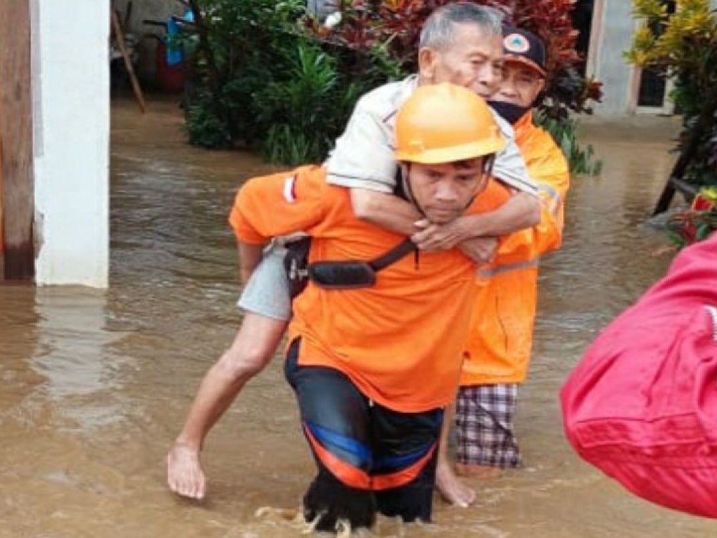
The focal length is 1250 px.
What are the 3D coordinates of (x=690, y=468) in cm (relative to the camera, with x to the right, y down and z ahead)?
(33, 20, 125)

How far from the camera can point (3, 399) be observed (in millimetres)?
4633

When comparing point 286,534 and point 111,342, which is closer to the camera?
point 286,534

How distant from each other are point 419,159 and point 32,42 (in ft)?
10.6

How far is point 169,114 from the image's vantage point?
14387 millimetres

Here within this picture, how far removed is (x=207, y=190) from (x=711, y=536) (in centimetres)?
621

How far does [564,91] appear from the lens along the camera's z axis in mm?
8917

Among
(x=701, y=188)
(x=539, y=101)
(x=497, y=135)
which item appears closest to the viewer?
(x=497, y=135)

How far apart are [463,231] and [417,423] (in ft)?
1.88

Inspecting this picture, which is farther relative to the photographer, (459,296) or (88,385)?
(88,385)

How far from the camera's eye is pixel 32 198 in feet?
19.4

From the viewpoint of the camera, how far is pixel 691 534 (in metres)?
3.84

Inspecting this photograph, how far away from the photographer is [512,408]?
419cm

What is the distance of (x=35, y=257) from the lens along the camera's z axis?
19.7ft

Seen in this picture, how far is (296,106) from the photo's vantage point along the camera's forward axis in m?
10.9

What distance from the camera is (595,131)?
588 inches

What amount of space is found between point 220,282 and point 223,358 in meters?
2.76

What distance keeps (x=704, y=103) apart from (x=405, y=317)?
5940mm

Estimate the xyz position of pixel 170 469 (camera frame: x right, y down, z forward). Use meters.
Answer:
(-0.58, 0.62, 3.89)

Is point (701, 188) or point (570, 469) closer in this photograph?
point (570, 469)

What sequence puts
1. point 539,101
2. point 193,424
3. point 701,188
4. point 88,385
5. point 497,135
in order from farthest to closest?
point 539,101 > point 701,188 > point 88,385 > point 193,424 > point 497,135

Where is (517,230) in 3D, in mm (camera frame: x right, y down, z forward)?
(451, -109, 3541)

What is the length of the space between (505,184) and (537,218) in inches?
5.7
